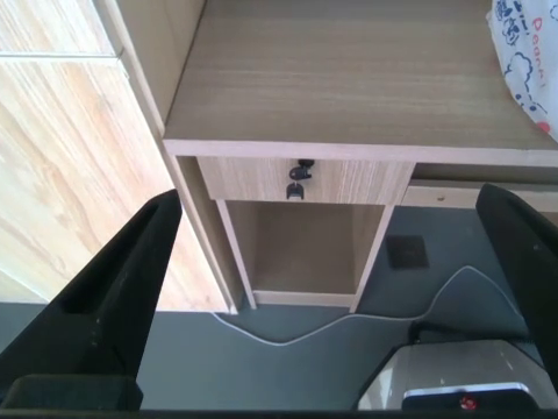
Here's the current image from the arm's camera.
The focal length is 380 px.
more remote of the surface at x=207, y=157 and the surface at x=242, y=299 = the surface at x=242, y=299
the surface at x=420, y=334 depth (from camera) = 99.6 centimeters
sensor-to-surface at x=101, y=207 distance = 58.6 centimeters
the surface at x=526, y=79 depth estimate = 43.7 centimeters
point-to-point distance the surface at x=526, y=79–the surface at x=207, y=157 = 39.2 centimeters
